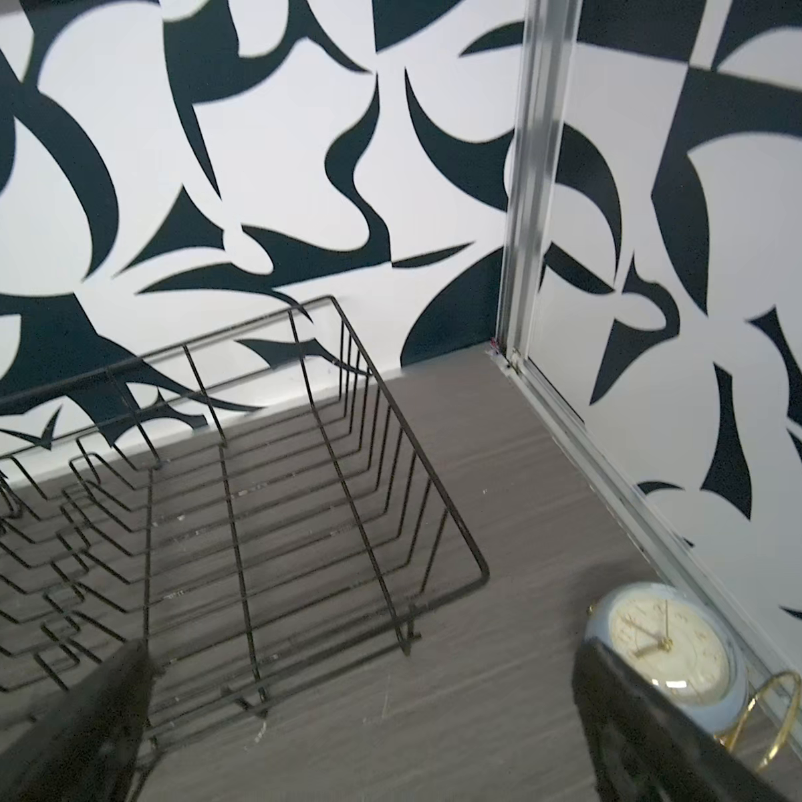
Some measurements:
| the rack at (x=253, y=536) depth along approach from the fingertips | 27.3cm |
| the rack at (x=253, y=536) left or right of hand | left |
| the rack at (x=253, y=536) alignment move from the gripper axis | 10.3cm left and 21.3cm down |
